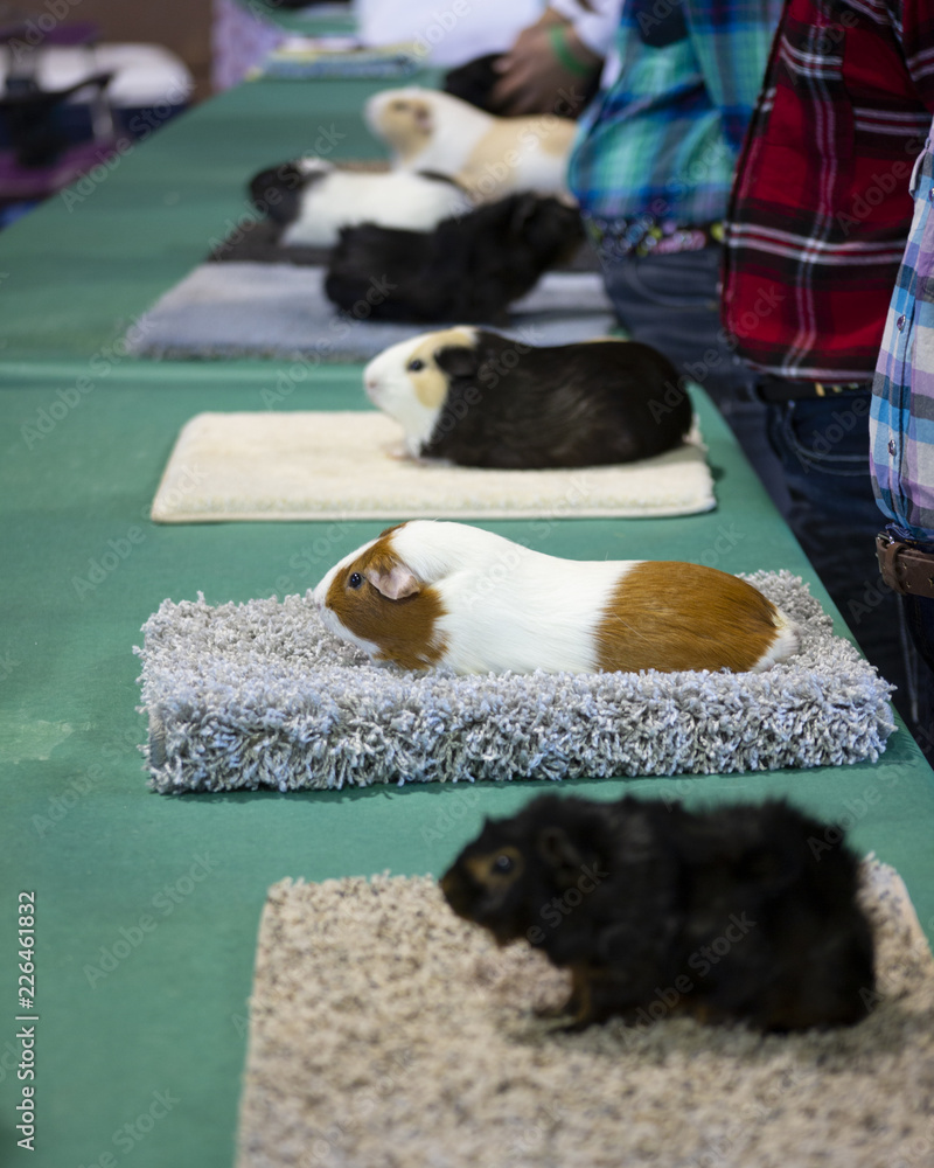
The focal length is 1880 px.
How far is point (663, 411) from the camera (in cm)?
149.8
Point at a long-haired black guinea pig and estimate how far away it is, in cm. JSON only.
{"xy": [676, 908], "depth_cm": 88.7}
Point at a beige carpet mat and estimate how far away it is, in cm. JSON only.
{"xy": [390, 480], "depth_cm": 146.1}
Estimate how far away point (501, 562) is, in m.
1.117
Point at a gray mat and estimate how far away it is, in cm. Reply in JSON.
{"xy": [475, 724], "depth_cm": 107.0}
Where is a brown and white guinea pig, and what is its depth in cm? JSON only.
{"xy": [541, 607], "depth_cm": 110.7}
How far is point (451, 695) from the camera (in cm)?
107.4
